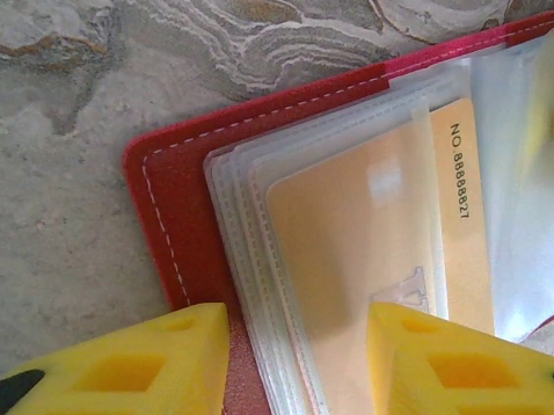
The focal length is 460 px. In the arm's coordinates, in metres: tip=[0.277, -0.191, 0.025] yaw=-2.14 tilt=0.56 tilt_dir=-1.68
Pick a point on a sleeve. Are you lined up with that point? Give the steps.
Sleeve: pixel (250, 226)
Spot straight below the gripper: (287, 318)
Offset right in the picture ≈ -0.007 m
Offset up in the picture ≈ 0.022 m
Picture right, in the arm's axes = (cos(yaw), sin(yaw)) = (cos(-2.14), sin(-2.14)) = (-0.539, -0.842)
Picture up, in the arm's axes = (-sin(yaw), cos(yaw)) = (0.842, -0.539)
Move = offset right × picture right + offset up × picture up = -0.007 × (-0.539, -0.842) + 0.022 × (0.842, -0.539) = (0.022, -0.006) m
New position = tip + move = (0.277, -0.191) + (0.022, -0.006) = (0.299, -0.197) m
Length of the move = √(0.022² + (-0.006)²) = 0.023 m
Lined up (within 0.02 m)? 0.023 ≥ 0.02, so no
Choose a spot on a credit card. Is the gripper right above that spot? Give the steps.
Credit card: pixel (366, 226)
Spot straight below the gripper: (287, 318)
Offset right in the picture ≈ 0.018 m
Offset up in the picture ≈ 0.018 m
Picture right, in the arm's axes = (cos(yaw), sin(yaw)) = (cos(-2.14), sin(-2.14)) = (-0.539, -0.842)
Picture up, in the arm's axes = (-sin(yaw), cos(yaw)) = (0.842, -0.539)
Move = offset right × picture right + offset up × picture up = 0.018 × (-0.539, -0.842) + 0.018 × (0.842, -0.539) = (0.005, -0.025) m
New position = tip + move = (0.277, -0.191) + (0.005, -0.025) = (0.282, -0.216) m
Length of the move = √(0.005² + (-0.025)²) = 0.025 m
Lined up (within 0.02 m)? 0.025 ≥ 0.02, so no
